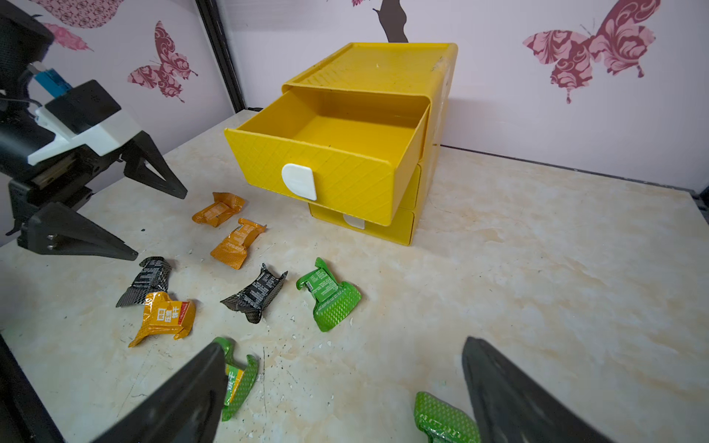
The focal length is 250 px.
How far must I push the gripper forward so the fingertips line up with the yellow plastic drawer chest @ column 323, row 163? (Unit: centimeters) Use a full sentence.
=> Along the gripper's pointing direction, the yellow plastic drawer chest @ column 323, row 163 lies ahead of the fingertips by 15.3 cm.
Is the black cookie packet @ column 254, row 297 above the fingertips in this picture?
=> Yes.
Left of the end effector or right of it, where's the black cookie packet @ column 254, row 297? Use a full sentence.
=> To center on the black cookie packet @ column 254, row 297, the arm must translate left.
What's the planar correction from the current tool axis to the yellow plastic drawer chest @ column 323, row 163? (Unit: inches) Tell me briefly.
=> Go 0.9 in to the left and 1.0 in up.
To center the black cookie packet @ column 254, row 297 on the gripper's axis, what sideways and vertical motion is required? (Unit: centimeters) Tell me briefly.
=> It's 12.8 cm to the left and 16.3 cm down.
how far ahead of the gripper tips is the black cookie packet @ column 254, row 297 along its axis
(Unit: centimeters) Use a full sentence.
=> The along-axis distance from the fingertips to the black cookie packet @ column 254, row 297 works out to 19.5 cm.
